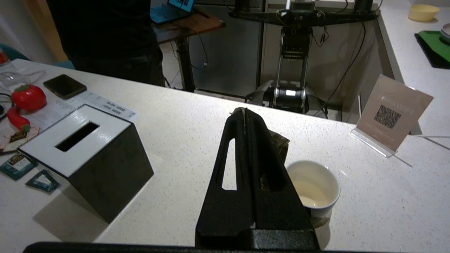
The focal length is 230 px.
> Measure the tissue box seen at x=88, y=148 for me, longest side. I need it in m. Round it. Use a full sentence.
Measured along its longest side, the tissue box seen at x=88, y=148 is about 0.20 meters.
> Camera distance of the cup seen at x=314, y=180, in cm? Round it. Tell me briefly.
The depth of the cup seen at x=314, y=180 is 39 centimeters.
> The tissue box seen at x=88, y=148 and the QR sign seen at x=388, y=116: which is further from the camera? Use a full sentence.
For the tissue box seen at x=88, y=148 versus the QR sign seen at x=388, y=116, the deeper object is the QR sign.
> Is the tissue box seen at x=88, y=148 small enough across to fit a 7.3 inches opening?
Yes.
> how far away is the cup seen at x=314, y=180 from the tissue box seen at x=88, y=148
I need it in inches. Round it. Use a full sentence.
The estimated distance from the cup seen at x=314, y=180 to the tissue box seen at x=88, y=148 is 15 inches.
